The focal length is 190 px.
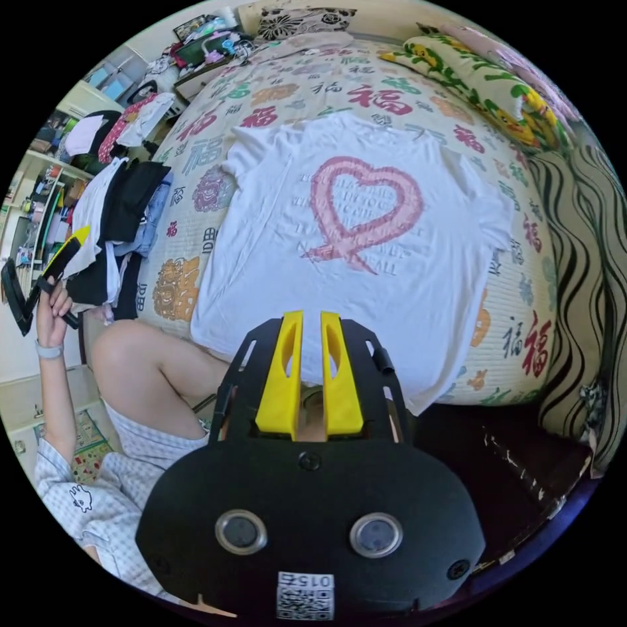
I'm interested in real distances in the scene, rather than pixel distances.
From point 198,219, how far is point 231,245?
0.521ft

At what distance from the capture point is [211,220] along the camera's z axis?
40.4 cm

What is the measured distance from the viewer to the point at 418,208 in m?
0.332

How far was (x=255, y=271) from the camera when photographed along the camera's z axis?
14.95 inches

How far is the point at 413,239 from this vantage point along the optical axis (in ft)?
1.099

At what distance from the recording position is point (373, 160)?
0.342 metres

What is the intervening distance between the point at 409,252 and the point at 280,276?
266 millimetres

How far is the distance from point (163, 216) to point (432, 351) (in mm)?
824

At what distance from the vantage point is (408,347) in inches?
13.58

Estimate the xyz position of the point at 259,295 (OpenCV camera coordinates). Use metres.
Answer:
(-0.112, -0.038, 0.377)

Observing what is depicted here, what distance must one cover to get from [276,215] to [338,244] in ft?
0.505

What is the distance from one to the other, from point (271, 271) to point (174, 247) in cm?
32.8

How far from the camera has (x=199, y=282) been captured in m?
0.412

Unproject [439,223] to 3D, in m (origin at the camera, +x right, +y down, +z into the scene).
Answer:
(0.270, -0.193, 0.324)

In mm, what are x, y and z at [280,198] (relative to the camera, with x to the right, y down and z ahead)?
(-72, -258, 373)

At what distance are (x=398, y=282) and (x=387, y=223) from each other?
12.5cm

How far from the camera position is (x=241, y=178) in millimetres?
393

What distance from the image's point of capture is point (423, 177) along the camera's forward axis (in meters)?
0.323
